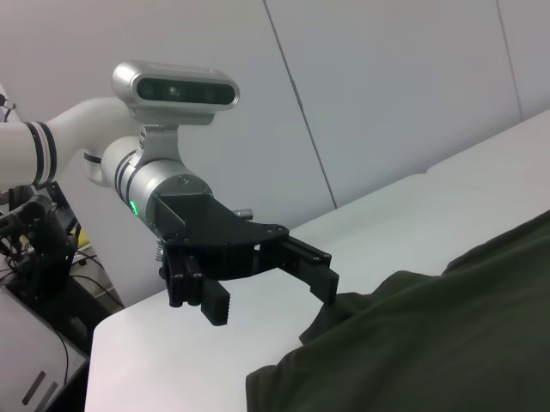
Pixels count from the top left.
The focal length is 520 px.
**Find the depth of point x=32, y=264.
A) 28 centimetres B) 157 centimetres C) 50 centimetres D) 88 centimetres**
B) 157 centimetres

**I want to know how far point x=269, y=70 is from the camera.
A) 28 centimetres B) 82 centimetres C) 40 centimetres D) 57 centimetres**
B) 82 centimetres

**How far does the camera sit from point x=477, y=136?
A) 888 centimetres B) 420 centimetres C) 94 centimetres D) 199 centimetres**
C) 94 centimetres

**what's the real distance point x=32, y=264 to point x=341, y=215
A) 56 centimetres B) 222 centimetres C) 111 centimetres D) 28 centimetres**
C) 111 centimetres

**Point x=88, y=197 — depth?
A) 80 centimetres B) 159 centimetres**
A) 80 centimetres

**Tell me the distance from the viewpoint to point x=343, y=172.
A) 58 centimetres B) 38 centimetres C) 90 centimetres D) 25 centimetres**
C) 90 centimetres

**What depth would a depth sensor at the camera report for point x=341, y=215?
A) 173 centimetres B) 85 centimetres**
B) 85 centimetres

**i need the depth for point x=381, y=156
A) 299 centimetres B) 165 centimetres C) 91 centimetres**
C) 91 centimetres

